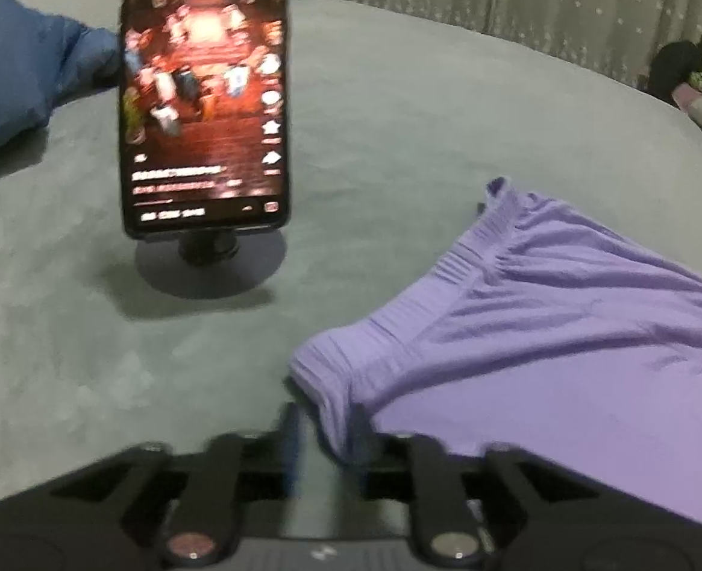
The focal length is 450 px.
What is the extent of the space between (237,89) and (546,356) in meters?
0.188

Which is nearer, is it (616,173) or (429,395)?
(429,395)

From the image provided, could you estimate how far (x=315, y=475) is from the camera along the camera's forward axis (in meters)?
0.146

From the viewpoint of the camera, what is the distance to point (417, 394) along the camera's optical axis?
177 millimetres

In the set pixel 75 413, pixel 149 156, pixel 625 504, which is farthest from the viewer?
pixel 149 156

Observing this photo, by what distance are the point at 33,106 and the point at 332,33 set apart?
2.191 feet

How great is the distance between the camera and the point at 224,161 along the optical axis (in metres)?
0.185

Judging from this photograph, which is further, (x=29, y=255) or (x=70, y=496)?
(x=29, y=255)

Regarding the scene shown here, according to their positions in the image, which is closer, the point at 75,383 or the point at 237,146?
the point at 75,383

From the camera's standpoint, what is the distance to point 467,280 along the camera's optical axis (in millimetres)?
226

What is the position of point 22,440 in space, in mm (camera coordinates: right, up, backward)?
(-124, -58, -131)

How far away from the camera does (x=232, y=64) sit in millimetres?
179

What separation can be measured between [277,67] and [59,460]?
186 mm

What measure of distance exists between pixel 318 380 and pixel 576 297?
0.531ft

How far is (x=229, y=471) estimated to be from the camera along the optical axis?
82mm

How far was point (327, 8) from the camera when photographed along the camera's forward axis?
1.156m

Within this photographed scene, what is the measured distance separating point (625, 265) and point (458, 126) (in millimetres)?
243

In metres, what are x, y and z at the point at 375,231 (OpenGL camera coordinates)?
(0.014, 0.032, -0.267)

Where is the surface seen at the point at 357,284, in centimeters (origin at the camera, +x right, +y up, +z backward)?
(0.3, 0.1, -22.8)

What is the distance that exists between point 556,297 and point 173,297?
20.1 centimetres

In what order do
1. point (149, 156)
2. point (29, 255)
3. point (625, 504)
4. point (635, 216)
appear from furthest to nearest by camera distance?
point (635, 216), point (29, 255), point (149, 156), point (625, 504)

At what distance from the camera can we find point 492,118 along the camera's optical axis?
0.491 metres

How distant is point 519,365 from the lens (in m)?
0.195
